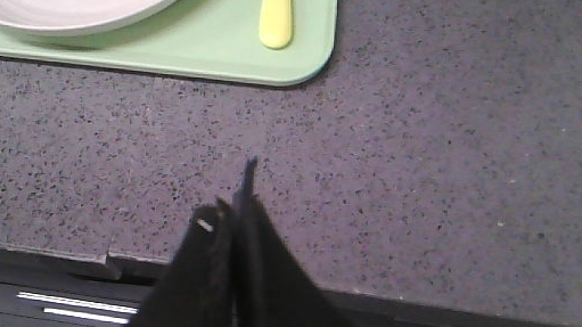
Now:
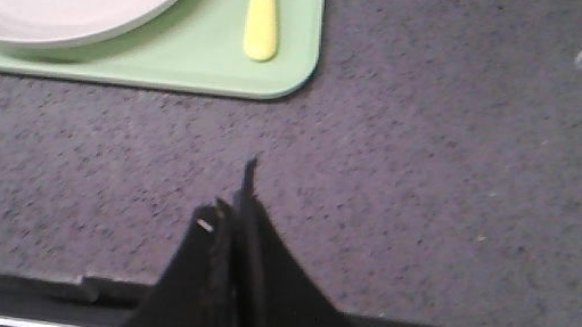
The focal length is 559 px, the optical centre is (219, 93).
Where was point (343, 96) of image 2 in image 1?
[360, 82]
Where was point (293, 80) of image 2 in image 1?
[309, 67]
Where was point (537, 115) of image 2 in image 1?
[554, 101]
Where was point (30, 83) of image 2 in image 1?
[48, 70]
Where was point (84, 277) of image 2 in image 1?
[108, 257]
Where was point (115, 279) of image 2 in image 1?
[139, 259]
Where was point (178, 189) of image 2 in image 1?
[197, 173]
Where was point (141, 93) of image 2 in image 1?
[158, 80]
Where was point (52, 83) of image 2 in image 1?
[70, 71]
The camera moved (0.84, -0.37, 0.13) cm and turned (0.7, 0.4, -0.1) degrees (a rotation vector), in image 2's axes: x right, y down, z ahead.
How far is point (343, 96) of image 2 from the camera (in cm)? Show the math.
Same point in image 1: (360, 82)
Lens distortion: small
With the camera's turn undone = (360, 82) rotated by (-0.7, -0.4, 0.1) degrees = (356, 89)
Disparity in x = 356 − 343 = 13 px
Pixels from centre = 356 − 219 = 137 px
Depth = (focal length × move right − pixels from centre × move ahead) / disparity = (559 × 0.84 − 137 × 0.13) / 13 = (469.56 − 17.81) / 13 = 451.75 / 13 = 34.8 cm
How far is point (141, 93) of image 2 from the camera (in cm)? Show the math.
Same point in image 1: (158, 80)
Lens distortion: small
With the camera's turn undone = (158, 80) rotated by (-0.7, -0.4, 0.1) degrees = (154, 87)
Disparity in x = 154 − 141 = 13 px
Pixels from centre = 154 − 219 = -65 px
Depth = (focal length × move right − pixels from centre × move ahead) / disparity = (559 × 0.84 − (-65) × 0.13) / 13 = (469.56 − (-8.45)) / 13 = 478.01 / 13 = 36.8 cm
